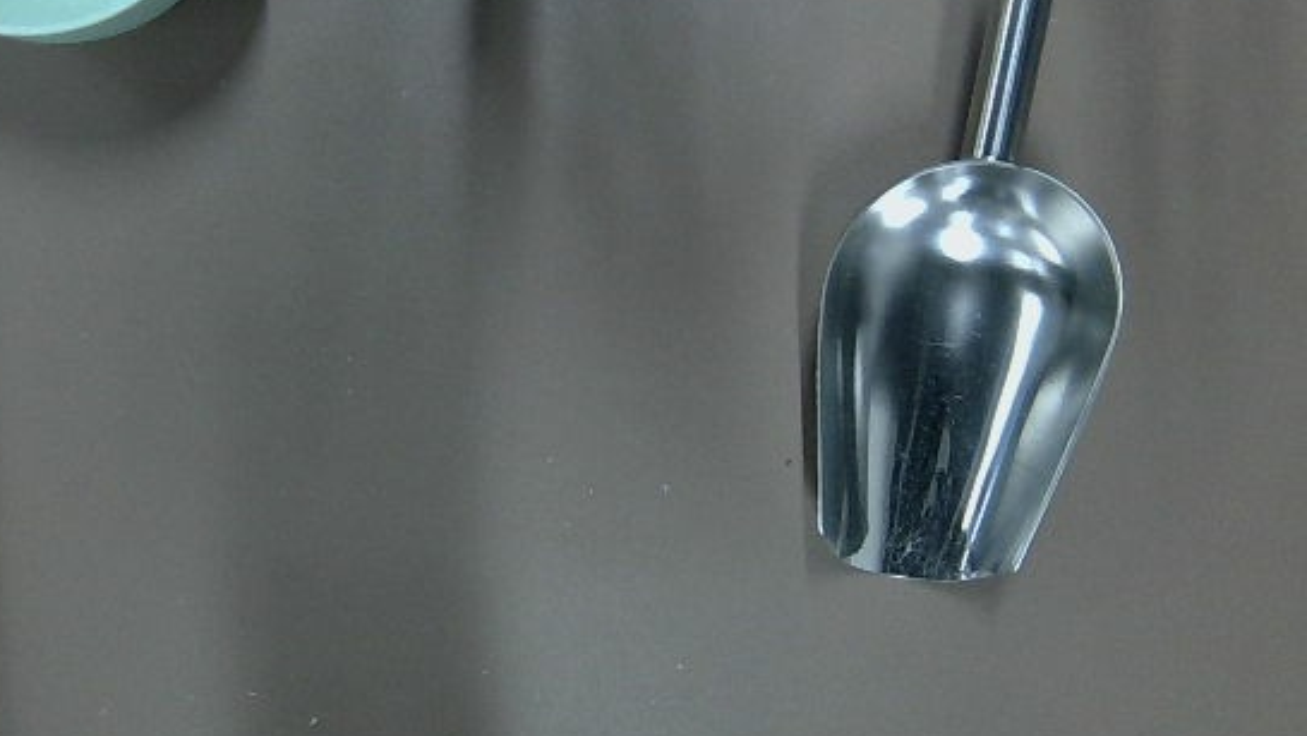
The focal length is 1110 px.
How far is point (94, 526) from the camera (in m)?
0.406
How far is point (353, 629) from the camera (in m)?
0.401
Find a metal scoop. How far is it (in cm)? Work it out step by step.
Pixel: (974, 281)
Edge pixels: (885, 193), (1121, 287)
Span in the image = sqrt((1121 - 885)**2 + (287 - 193)**2) = 254 px
Physical span ~ 8.1 cm
Distance from the camera = focal length * physical span / span in the image = 1110 * 8.1 / 254 = 35.4 cm
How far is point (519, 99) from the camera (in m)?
0.412
